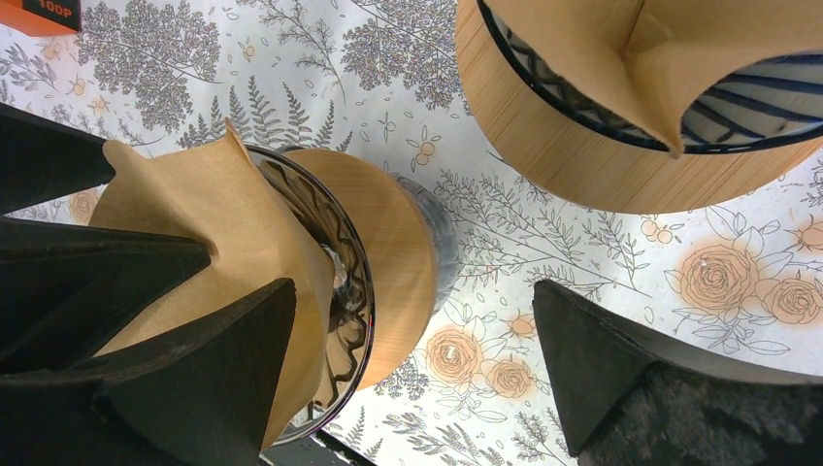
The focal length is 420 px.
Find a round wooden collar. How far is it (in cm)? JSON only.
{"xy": [381, 209], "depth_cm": 18.9}
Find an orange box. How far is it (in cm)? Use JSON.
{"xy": [32, 23], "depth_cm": 35.0}
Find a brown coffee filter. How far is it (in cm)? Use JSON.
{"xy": [195, 193], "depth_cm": 13.7}
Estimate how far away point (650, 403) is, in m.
0.075
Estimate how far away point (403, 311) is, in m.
0.188
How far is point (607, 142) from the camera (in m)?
0.129
